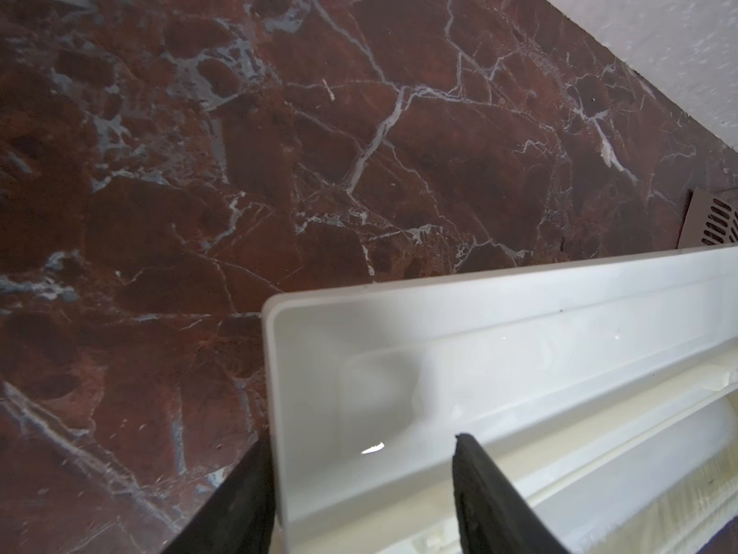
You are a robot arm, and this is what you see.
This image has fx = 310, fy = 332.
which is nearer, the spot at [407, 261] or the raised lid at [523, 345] raised lid at [523, 345]
